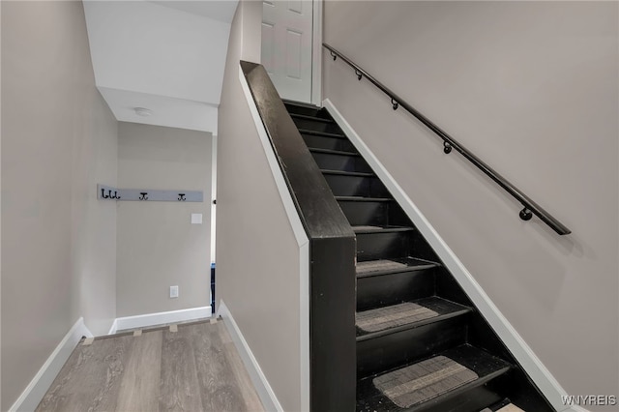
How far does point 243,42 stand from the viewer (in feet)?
6.39

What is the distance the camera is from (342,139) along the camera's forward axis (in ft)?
8.61

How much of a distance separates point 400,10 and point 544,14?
1.03 meters

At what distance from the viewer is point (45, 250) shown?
1401 millimetres

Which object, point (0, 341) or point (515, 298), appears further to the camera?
point (515, 298)

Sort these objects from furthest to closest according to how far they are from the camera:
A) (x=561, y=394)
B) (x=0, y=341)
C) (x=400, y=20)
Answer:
(x=400, y=20)
(x=561, y=394)
(x=0, y=341)

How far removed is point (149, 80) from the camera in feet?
7.86

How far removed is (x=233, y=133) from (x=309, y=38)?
1.78m

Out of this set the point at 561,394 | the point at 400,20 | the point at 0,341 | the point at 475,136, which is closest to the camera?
the point at 0,341

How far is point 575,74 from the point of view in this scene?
1.20m

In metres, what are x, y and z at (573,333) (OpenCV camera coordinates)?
(1.10, 0.53, 1.20)

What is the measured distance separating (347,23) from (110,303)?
364cm

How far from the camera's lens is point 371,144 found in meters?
2.34

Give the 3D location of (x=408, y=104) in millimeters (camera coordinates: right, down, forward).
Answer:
(677, -690, 1969)

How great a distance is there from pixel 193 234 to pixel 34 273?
7.64 feet

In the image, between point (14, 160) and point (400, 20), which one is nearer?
point (14, 160)

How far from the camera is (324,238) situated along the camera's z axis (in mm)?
889

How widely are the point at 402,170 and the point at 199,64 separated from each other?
189 cm

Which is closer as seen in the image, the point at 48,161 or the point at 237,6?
the point at 48,161

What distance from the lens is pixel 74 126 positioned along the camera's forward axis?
1.78m

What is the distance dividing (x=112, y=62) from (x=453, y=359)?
3026 mm

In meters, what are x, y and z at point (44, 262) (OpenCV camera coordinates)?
(-1.28, 0.27, 1.39)

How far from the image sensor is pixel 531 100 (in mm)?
1347
